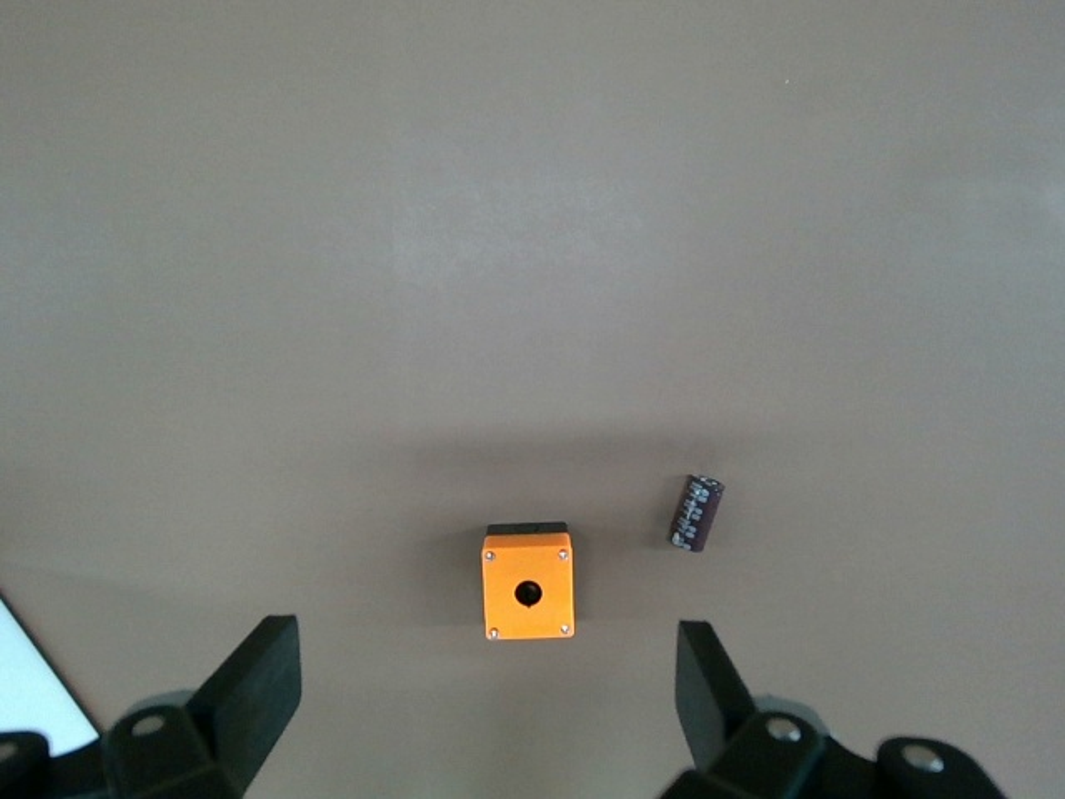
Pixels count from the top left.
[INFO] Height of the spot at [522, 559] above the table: 0.061 m
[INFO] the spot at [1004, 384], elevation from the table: 0.000 m
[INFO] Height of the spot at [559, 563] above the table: 0.060 m
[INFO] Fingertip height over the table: 0.397 m
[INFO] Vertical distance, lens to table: 0.551 m
